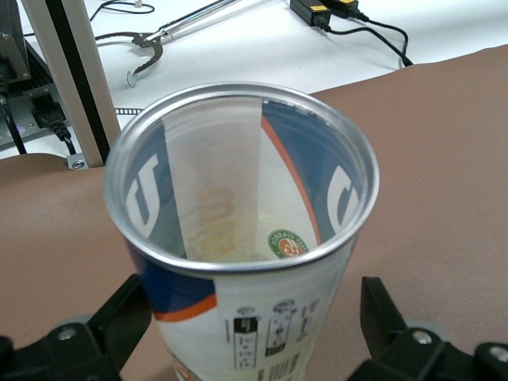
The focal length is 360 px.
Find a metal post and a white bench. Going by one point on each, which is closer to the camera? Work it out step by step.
Metal post: at (57, 47), depth: about 27.6 cm
White bench: at (258, 39), depth: about 64.6 cm
Compare the depths: 27.6 < 64.6
Closer: metal post
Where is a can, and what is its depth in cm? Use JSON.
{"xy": [258, 324], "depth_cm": 10.0}
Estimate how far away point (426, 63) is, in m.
0.588
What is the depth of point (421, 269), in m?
0.310
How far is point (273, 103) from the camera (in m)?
0.135
